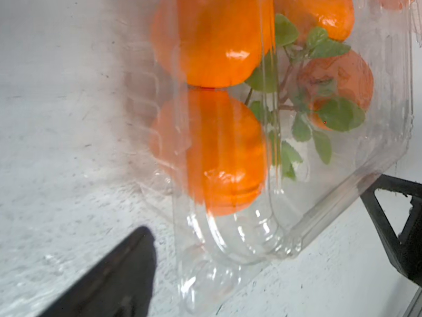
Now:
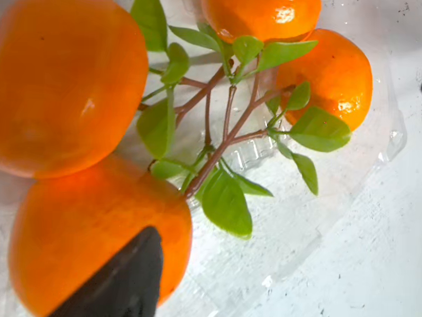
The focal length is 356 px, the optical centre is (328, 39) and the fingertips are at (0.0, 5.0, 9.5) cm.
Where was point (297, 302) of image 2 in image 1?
[271, 300]
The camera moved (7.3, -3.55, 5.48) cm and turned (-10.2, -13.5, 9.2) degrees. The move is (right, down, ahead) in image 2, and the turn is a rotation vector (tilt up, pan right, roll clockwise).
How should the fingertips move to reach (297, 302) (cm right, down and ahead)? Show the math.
In image 1: (271, 300)
Lens distortion: small
Corrected for the turn = (271, 300) rotated by (10.2, 13.5, -9.2) degrees = (390, 212)
Shift in x = 390 − 297 = 93 px
Pixels from centre = 390 − 328 = 62 px
Depth = (focal length × move right − pixels from centre × move ahead) / shift = (356 × 7.3 − 62 × 5.48) / 93 = (2598.8 − 339.76) / 93 = 2259.04 / 93 = 24.3 cm
Right of the camera ≈ -2.1 cm
Down from the camera ≈ 16.8 cm
Offset = (right, down, depth) − fingertips = (-2.1, 16.8, 24.3) − (0.0, 5.0, 9.5) = (-2.1, 11.8, 14.8) cm
If I closed now, would that point be between the fingertips? no
